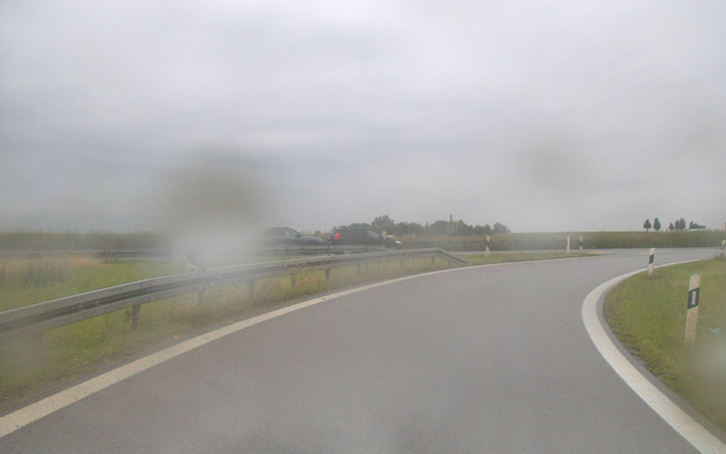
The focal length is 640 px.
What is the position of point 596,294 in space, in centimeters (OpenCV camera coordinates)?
(547, 152, 1491)

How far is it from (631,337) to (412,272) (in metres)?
11.1

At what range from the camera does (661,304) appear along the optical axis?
12700 millimetres

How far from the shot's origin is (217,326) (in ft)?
30.9

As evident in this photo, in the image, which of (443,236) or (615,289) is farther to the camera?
(443,236)

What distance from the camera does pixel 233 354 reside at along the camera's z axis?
24.1 ft

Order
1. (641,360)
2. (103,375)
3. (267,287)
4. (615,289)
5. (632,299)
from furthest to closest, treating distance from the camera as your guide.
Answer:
(615,289) → (632,299) → (267,287) → (641,360) → (103,375)

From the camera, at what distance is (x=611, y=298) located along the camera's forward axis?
14346mm

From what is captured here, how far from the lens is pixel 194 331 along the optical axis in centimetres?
876

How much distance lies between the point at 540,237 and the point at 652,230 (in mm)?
13112

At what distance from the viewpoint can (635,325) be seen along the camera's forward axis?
33.8ft

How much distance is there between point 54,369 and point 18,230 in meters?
37.5

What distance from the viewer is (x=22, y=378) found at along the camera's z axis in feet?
19.2

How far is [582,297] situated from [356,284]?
18.1ft

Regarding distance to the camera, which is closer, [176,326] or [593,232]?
[176,326]

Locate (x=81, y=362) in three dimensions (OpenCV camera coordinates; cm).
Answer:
(-297, 136, 683)

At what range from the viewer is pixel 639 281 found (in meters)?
17.9

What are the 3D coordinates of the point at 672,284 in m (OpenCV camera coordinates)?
(8.09, 1.44, 16.62)

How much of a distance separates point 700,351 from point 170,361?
649 cm

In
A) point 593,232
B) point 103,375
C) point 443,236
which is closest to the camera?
point 103,375

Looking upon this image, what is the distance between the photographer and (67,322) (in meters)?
7.08

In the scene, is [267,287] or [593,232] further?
[593,232]

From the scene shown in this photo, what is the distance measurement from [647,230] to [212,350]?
5609cm
